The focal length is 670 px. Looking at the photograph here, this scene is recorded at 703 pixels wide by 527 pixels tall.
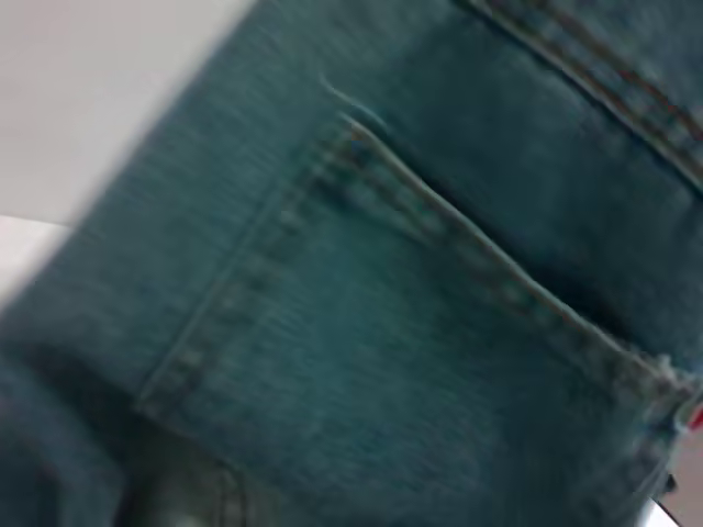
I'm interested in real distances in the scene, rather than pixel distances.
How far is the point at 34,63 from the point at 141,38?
47mm

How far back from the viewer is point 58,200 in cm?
35.1

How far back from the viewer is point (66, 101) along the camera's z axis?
1.019 ft

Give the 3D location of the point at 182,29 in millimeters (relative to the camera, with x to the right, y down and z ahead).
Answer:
(-75, -111, 314)

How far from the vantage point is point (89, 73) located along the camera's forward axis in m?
0.306

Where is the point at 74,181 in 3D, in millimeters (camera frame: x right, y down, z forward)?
(-139, -44, 346)

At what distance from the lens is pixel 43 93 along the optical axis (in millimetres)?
302

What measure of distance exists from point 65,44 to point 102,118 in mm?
43

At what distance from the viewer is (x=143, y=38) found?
12.10 inches

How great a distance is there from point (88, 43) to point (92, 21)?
0.034 feet

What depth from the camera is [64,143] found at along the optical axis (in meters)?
0.326

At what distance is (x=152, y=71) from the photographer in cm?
32.2

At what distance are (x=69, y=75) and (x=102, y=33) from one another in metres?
0.025

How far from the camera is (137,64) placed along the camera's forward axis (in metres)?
0.315
